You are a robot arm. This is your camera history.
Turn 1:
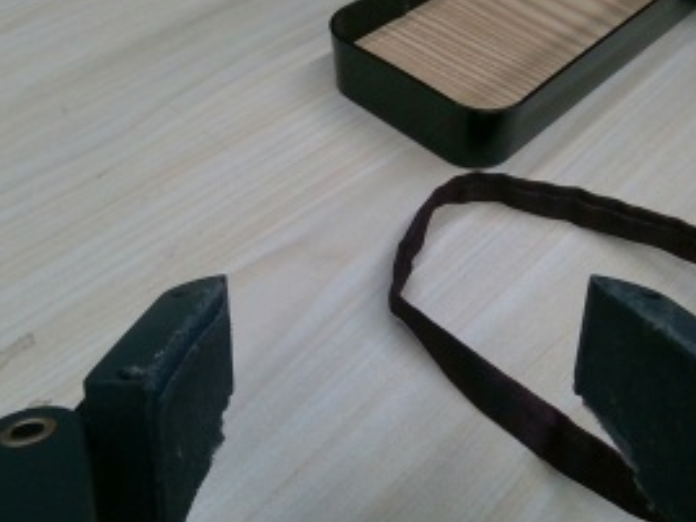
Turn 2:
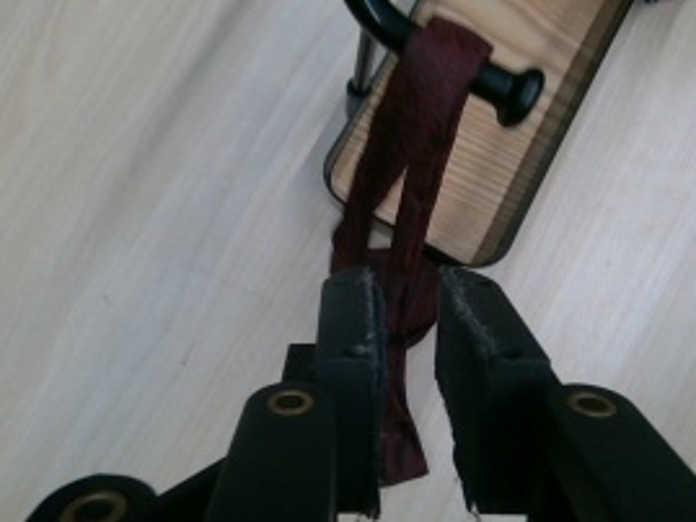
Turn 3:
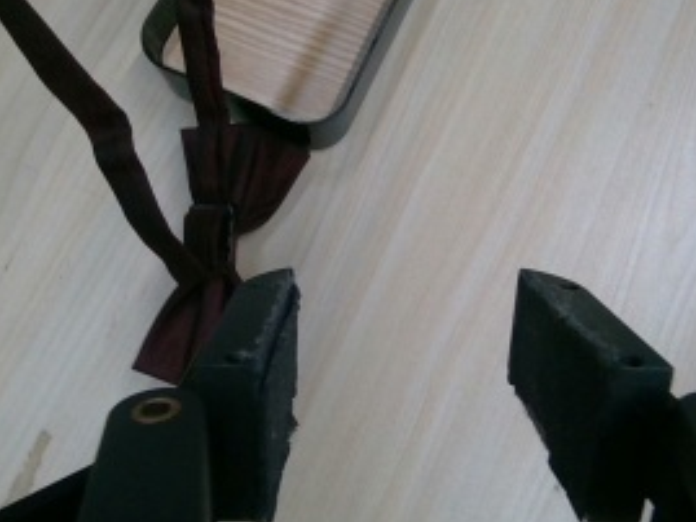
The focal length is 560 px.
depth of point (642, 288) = 25 centimeters
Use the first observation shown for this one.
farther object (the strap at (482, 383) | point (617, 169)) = Point (617, 169)
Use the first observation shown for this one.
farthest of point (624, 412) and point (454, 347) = Point (454, 347)
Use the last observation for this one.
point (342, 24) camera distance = 27 centimeters
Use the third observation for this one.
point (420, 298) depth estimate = 25 centimeters
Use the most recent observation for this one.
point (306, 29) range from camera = 27 centimeters
